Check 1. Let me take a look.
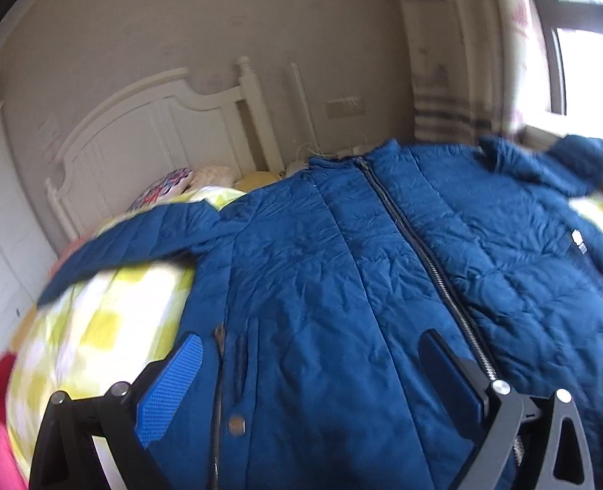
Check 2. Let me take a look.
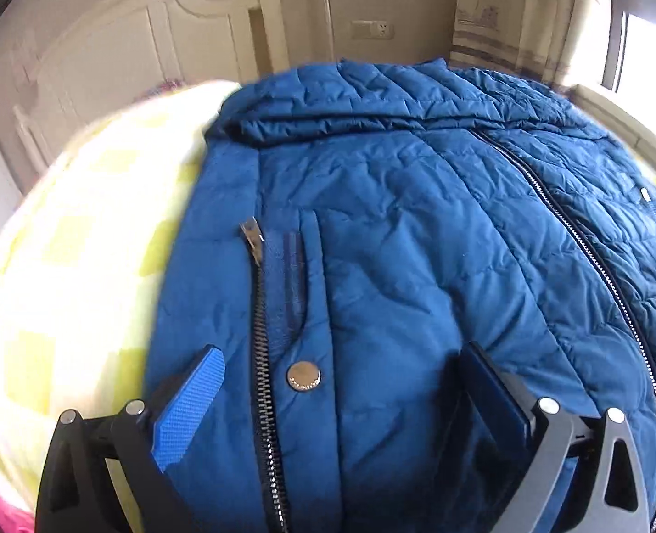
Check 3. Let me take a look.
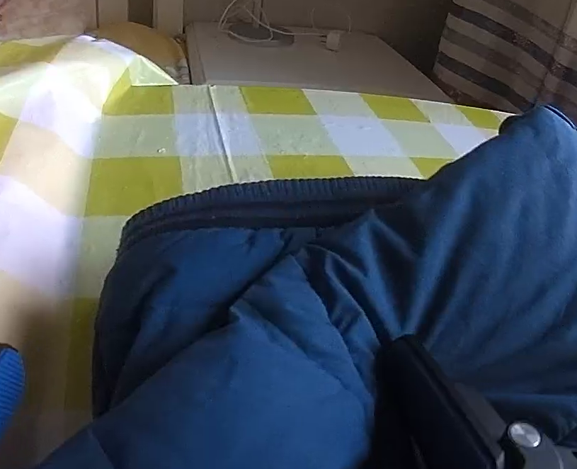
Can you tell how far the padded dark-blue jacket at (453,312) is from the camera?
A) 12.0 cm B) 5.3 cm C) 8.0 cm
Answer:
A
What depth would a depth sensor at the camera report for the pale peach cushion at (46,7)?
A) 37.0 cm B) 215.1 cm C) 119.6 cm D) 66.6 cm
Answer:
D
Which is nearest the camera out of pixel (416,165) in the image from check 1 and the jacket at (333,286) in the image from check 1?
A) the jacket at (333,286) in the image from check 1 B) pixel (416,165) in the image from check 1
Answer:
A
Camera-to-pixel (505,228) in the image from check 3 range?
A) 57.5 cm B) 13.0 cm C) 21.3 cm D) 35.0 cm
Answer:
B
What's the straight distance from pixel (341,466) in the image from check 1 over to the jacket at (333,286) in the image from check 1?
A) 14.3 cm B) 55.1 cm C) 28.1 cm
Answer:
A
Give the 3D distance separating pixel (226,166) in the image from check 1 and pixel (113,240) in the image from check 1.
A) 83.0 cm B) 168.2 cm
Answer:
A
